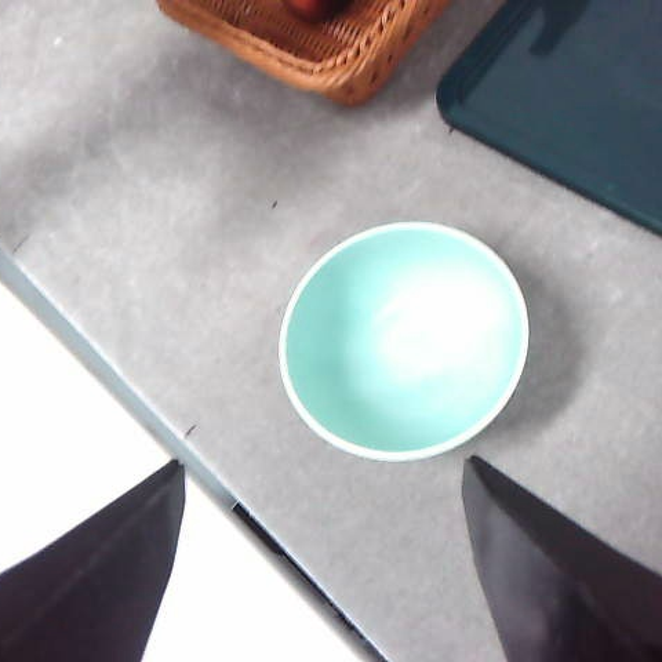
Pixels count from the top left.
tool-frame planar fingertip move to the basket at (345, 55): right 14 millimetres / up 89 millimetres
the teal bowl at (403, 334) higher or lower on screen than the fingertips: higher
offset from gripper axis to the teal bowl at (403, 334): right 47 millimetres / down 60 millimetres
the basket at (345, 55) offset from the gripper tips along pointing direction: 286 millimetres
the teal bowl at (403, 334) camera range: 357 millimetres
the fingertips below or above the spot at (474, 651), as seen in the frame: above
